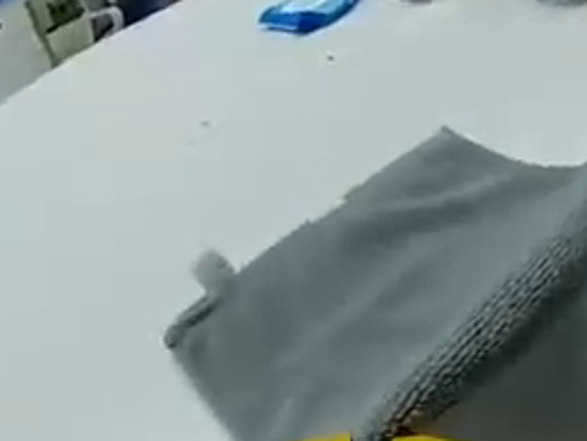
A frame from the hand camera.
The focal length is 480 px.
Q1. Between the grey towel at pixel (x=428, y=264) and the spot at pixel (x=340, y=394), which is at greater depth?
A) the spot at pixel (x=340, y=394)
B) the grey towel at pixel (x=428, y=264)
A1. B)

Q2. Which one is closer up, the blue packet at pixel (x=308, y=5) or the white bench at pixel (x=133, y=151)?
A) the white bench
B) the blue packet
A2. A)

Q3. What depth does the camera see the spot at pixel (x=583, y=19) at?
A) 100.9 centimeters
B) 61.7 centimeters
A3. B)

Q4. how much further back is the spot at pixel (x=158, y=67) compared to the spot at pixel (x=401, y=30)
A) 11.3 centimeters
B) 17.1 centimeters
A4. A)

Q5. What is the distance between the camera and the spot at pixel (x=149, y=98)?
A) 35.1 centimeters
B) 71.0 centimeters
A5. B)

Q6. What's the range from the camera to the spot at pixel (x=481, y=435)?
A) 16.8 centimeters
B) 27.0 centimeters
C) 10.4 centimeters
D) 6.5 centimeters
A6. B)

Q7. Say the depth of the spot at pixel (x=278, y=373).
A) 33.9 centimeters
B) 21.0 centimeters
C) 13.1 centimeters
D) 54.6 centimeters
A7. A)

